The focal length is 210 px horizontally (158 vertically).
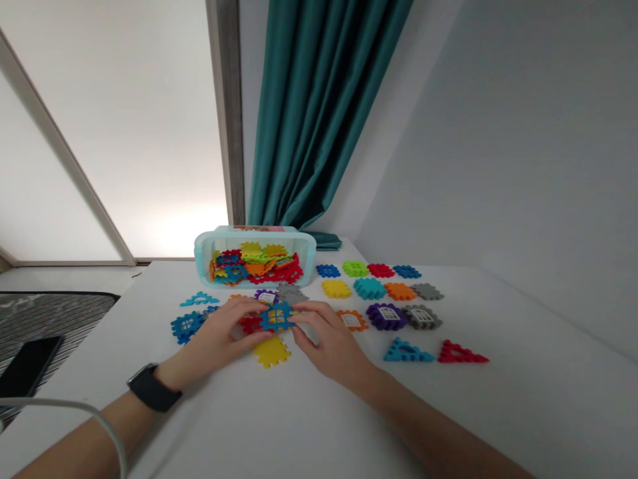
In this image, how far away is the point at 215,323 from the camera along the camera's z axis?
25.5cm

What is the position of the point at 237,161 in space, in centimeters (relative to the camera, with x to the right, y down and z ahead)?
(-35.1, -45.7, 85.4)

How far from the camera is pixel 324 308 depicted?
30.1 cm

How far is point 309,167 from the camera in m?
0.859

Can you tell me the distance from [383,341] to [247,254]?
1.143 feet

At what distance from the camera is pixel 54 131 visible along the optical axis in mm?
595

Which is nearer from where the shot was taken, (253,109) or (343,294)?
(343,294)

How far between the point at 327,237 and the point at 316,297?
2.665ft

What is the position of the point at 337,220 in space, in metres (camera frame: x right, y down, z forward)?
(0.095, -0.144, 1.254)

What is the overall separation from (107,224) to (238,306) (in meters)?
1.374

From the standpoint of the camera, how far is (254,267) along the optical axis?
1.600 feet

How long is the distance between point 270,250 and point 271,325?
0.733 feet

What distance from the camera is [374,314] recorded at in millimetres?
435

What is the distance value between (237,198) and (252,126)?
40.4cm

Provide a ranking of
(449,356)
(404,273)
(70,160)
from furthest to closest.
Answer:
(70,160) > (404,273) > (449,356)

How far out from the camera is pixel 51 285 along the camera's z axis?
88.5 cm

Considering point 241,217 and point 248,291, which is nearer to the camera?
point 248,291

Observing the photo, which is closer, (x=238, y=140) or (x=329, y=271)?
(x=329, y=271)

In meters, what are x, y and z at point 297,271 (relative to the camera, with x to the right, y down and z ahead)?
(-0.052, 0.098, 0.485)

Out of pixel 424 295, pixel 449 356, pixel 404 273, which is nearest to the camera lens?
pixel 449 356

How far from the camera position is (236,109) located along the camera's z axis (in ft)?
2.366

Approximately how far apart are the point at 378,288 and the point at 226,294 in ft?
1.086

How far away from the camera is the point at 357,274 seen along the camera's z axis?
1.821 feet
